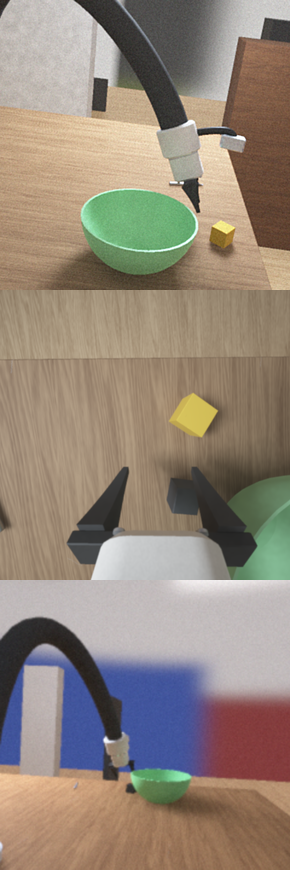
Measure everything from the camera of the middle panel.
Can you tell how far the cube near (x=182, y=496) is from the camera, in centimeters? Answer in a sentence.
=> Measured from the camera, the cube near (x=182, y=496) is 13.2 cm away.
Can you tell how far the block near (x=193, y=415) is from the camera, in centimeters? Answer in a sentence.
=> Measured from the camera, the block near (x=193, y=415) is 12.4 cm away.
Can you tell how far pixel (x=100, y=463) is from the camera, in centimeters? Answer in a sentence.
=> Measured from the camera, pixel (x=100, y=463) is 15.2 cm away.
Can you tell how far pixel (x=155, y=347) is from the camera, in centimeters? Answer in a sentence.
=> Measured from the camera, pixel (x=155, y=347) is 92.9 cm away.
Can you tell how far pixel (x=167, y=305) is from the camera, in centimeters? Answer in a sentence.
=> Measured from the camera, pixel (x=167, y=305) is 91.6 cm away.
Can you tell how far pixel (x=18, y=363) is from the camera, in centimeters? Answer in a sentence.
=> Measured from the camera, pixel (x=18, y=363) is 14.1 cm away.
